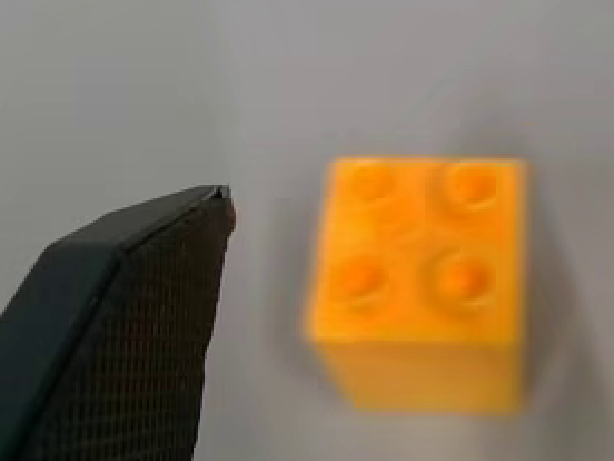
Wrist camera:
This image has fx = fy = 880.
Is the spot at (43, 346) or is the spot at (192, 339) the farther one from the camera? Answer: The spot at (192, 339)
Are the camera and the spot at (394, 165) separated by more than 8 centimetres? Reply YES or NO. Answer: YES
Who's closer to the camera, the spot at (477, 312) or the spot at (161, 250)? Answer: The spot at (161, 250)
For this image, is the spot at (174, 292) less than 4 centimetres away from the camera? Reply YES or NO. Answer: NO
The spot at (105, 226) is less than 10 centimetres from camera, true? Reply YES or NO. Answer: YES
